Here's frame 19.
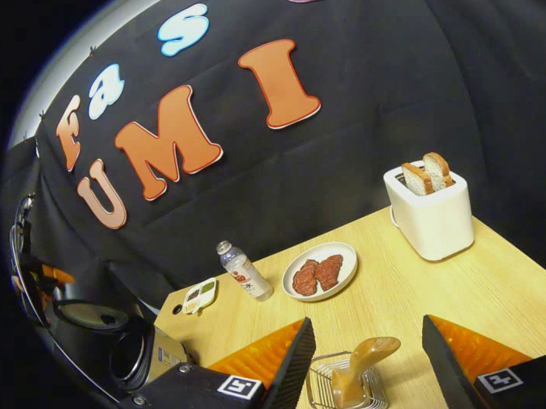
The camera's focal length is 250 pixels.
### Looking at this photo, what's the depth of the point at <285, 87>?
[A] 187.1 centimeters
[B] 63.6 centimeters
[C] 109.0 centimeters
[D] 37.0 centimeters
B

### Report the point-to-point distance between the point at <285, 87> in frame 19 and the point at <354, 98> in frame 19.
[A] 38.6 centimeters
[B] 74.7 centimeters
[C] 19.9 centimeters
C

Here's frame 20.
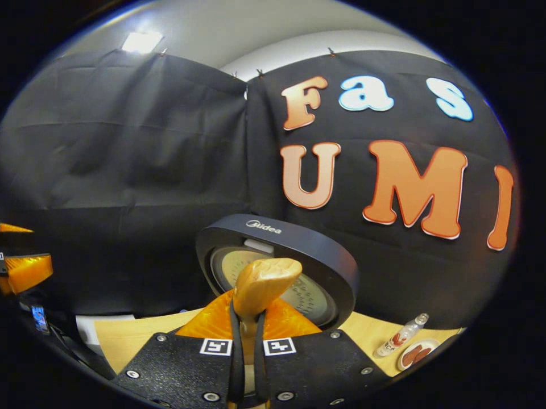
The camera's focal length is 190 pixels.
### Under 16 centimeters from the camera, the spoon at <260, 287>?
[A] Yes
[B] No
A

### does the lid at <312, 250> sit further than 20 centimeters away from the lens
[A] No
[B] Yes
A

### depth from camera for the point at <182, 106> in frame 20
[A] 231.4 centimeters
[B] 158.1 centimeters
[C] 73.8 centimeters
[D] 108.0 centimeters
C

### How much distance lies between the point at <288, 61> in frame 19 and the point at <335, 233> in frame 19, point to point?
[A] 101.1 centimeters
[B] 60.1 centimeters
B

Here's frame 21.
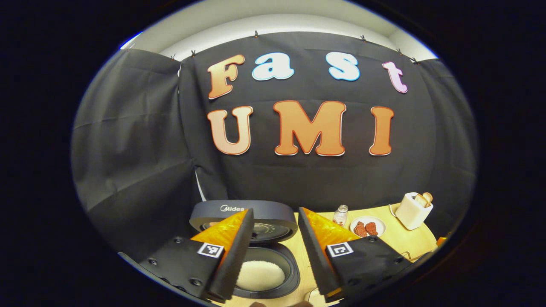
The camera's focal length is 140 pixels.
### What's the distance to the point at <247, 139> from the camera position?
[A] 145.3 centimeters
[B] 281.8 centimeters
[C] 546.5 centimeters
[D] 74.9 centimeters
D

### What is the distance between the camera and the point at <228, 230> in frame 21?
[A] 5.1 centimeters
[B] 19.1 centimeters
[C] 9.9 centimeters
C

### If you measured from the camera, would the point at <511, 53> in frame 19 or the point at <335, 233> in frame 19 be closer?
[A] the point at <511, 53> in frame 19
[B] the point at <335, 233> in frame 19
A

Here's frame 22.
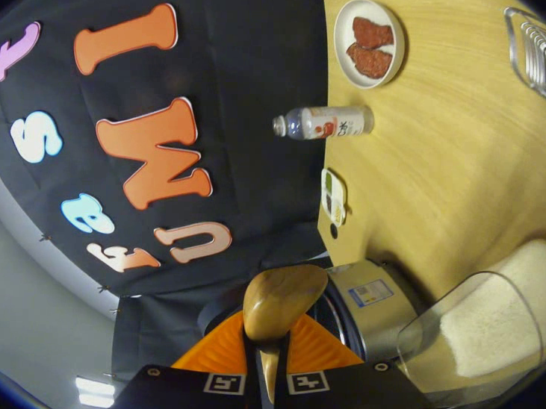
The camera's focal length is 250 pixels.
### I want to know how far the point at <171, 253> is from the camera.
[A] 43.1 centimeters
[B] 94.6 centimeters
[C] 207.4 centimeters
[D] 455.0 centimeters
B

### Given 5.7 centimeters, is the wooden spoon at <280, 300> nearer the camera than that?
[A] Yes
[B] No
B

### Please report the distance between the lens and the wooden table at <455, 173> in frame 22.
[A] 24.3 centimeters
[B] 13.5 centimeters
A

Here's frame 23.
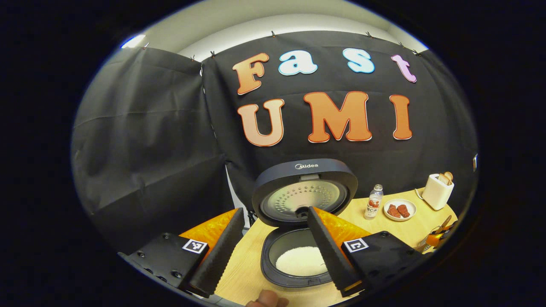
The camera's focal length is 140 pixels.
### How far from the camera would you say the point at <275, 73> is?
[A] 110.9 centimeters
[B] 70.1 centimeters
B

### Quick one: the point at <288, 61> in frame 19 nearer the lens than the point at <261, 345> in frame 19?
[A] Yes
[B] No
B

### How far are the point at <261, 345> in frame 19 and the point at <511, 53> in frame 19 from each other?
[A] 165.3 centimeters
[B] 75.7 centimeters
B

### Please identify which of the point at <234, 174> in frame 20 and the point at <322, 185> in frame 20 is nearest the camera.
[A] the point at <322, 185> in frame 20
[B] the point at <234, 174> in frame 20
A

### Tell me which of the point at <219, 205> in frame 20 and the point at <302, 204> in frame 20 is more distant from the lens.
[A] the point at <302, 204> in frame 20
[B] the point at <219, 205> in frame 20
B

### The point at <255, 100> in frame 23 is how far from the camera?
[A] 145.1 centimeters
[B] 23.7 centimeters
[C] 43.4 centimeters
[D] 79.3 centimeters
D

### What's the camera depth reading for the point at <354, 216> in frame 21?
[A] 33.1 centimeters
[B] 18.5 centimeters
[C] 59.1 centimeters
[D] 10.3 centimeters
C

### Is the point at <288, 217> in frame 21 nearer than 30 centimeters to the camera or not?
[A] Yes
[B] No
A

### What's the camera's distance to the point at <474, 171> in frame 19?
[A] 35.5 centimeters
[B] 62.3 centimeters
B

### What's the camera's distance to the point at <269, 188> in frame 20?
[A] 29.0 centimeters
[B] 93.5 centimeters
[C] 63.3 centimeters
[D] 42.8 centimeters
B

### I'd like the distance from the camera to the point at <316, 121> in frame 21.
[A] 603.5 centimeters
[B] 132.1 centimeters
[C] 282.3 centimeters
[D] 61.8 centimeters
D

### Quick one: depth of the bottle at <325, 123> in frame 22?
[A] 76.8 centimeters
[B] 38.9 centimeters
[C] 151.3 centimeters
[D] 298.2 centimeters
B

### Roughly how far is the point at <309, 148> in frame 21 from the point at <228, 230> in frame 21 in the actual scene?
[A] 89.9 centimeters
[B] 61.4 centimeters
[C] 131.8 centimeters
B

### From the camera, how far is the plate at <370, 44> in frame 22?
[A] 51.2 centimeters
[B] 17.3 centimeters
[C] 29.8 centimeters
C

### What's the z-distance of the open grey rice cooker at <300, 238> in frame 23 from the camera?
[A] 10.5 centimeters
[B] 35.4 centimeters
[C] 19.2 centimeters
B

